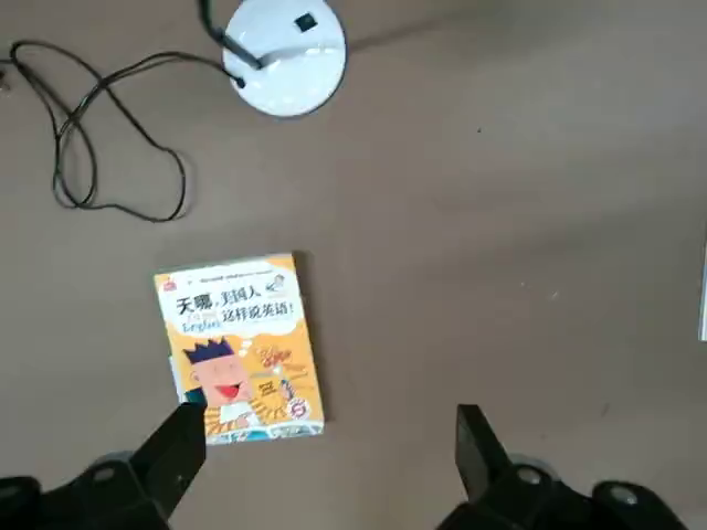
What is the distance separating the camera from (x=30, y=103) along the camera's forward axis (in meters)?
0.519

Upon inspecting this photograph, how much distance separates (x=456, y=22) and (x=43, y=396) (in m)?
0.720

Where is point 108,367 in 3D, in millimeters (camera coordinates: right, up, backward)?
(-334, -130, -576)

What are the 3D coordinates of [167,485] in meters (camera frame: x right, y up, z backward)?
(-0.050, -0.057, -0.113)

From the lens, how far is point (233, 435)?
0.561 metres

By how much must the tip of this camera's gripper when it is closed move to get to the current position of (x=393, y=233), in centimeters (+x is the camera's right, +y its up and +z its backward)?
(5.6, 9.7, -37.4)

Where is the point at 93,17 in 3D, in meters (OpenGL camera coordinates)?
(-0.307, 0.298, -0.499)

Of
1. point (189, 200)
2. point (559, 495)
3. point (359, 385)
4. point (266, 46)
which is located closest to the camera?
point (559, 495)

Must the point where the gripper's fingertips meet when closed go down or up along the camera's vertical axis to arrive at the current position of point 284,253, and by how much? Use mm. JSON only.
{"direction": "up", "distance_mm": 72}

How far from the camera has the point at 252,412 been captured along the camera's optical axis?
552mm

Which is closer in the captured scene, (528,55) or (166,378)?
(528,55)

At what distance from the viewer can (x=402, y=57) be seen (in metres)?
0.492

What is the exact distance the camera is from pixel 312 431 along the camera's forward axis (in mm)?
552

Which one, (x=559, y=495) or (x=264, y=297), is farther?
(x=264, y=297)

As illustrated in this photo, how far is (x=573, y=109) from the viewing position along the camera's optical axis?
497 mm

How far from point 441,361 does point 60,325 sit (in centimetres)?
50.9

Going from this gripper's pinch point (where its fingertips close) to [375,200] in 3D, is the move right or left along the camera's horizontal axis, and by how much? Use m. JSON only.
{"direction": "right", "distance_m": 0.032}

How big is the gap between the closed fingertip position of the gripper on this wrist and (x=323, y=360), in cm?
41.4

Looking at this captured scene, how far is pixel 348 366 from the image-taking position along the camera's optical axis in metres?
0.563

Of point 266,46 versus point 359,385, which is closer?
point 266,46

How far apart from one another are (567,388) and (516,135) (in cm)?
33.1

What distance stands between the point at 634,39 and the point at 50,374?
2.770 ft

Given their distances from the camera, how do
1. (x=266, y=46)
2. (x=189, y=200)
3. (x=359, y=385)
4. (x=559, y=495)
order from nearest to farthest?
1. (x=559, y=495)
2. (x=266, y=46)
3. (x=189, y=200)
4. (x=359, y=385)

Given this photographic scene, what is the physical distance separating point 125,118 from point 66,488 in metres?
0.528

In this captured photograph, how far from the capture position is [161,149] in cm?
52.2

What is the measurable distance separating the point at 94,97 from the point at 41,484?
1.784 ft

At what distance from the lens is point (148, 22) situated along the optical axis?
19.59 inches
